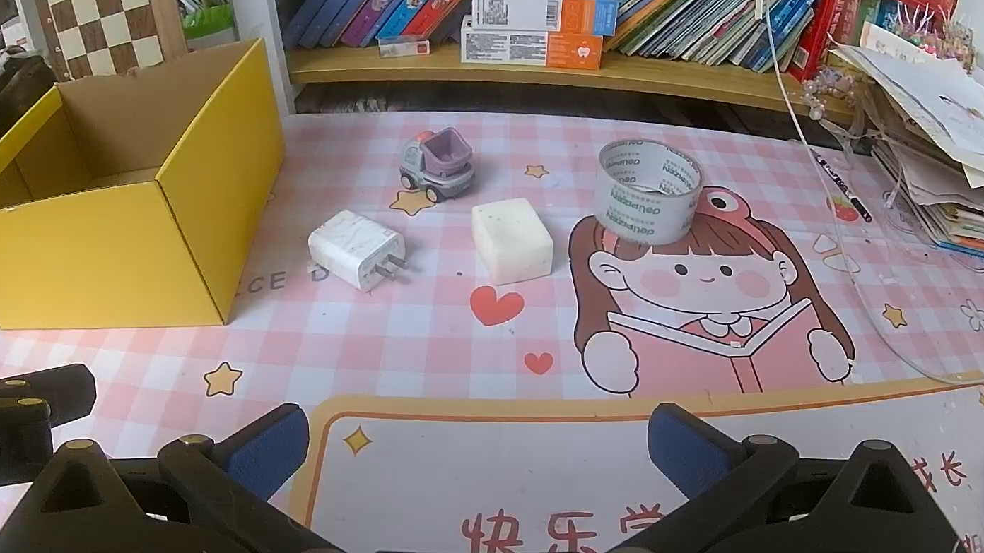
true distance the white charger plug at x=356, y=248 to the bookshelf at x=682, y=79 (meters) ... 0.405
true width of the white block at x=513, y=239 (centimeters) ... 5.0
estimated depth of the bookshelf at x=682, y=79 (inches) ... 20.3
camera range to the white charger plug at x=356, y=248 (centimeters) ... 33.5
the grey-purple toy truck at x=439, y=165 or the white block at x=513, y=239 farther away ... grey-purple toy truck
